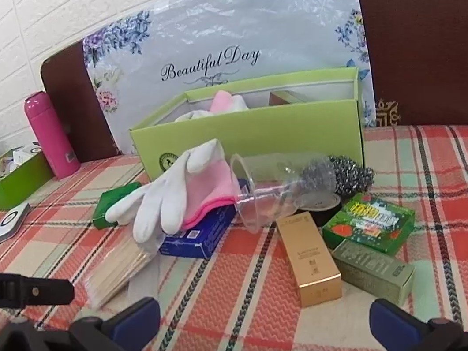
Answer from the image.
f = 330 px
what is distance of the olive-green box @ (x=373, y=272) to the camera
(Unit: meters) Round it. around 0.21 meters
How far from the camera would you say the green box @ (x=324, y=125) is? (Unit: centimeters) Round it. around 31 centimeters
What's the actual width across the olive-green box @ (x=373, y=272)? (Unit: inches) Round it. around 1 inch
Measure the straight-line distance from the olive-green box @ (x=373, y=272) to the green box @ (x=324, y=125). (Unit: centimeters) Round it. around 16 centimeters
